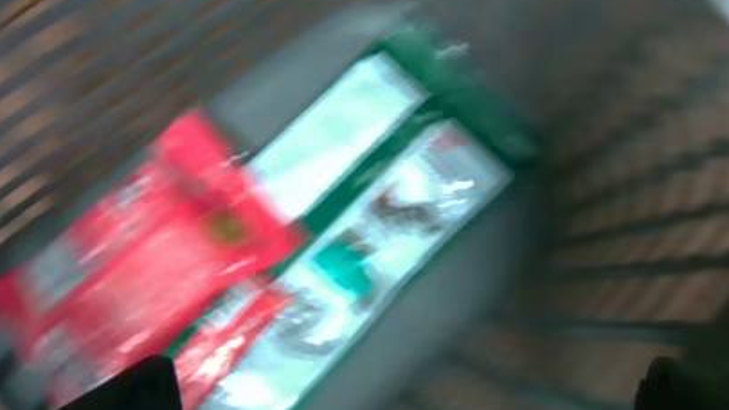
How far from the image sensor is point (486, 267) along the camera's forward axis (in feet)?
1.28

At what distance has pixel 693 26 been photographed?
25.3cm

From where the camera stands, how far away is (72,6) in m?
0.26

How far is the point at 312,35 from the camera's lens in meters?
0.41

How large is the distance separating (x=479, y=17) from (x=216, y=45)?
0.539 ft

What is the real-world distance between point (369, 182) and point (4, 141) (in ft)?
0.67

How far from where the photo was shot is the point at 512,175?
40.1 centimetres

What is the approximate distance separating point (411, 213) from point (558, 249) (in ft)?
0.33

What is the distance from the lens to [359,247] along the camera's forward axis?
38.3 centimetres

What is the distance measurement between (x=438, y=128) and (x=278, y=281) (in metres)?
0.15

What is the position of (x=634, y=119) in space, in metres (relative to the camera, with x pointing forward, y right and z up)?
(0.314, 0.151, 0.048)

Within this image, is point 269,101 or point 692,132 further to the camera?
point 269,101

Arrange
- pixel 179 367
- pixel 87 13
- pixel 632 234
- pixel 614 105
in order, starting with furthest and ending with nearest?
pixel 179 367, pixel 614 105, pixel 632 234, pixel 87 13

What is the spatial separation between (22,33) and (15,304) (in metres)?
0.18

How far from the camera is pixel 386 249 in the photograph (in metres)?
0.39

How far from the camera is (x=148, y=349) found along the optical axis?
34.2cm

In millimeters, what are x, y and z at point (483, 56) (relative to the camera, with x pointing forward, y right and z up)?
(392, 82, 102)

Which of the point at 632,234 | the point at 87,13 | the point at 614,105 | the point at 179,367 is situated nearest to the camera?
the point at 87,13

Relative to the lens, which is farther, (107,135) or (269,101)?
(269,101)

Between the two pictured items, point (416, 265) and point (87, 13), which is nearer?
point (87, 13)

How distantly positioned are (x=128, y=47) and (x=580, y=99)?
10.12 inches

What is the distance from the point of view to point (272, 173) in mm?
392

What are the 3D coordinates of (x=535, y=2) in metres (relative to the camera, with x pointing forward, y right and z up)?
(0.319, 0.096, 0.114)
